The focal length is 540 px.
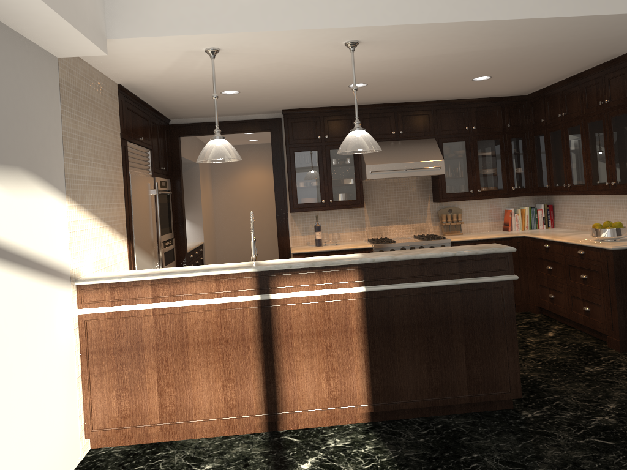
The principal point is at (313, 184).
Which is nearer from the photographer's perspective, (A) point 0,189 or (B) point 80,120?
(A) point 0,189

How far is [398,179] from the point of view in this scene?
690 cm

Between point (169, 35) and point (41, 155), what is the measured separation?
1.06 meters

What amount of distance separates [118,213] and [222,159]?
1129 millimetres

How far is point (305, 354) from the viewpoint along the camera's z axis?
3497 mm

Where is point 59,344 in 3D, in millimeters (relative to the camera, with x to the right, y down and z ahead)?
(-1462, 925, 3108)

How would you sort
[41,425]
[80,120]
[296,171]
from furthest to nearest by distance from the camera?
[296,171]
[80,120]
[41,425]

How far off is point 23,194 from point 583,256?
15.6 feet

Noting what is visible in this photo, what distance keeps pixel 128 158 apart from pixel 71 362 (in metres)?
2.11

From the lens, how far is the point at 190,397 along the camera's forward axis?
136 inches

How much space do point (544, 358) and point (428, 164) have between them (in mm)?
2498

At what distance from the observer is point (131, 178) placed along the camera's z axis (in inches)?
191

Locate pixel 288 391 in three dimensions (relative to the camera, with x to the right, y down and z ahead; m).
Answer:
(-0.16, 1.34, 3.48)

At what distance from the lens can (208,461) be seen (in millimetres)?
3194

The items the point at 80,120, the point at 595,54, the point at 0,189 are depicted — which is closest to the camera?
the point at 0,189

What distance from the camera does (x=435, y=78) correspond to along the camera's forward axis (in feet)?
17.4

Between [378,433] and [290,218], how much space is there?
365 centimetres

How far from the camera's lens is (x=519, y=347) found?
4.97 m

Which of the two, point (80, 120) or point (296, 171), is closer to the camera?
point (80, 120)

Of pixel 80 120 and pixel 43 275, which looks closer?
pixel 43 275

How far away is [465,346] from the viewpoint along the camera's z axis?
3.56m

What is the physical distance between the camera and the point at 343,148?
3.74 metres

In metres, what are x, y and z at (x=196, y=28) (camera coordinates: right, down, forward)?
(-0.74, -0.99, 3.43)
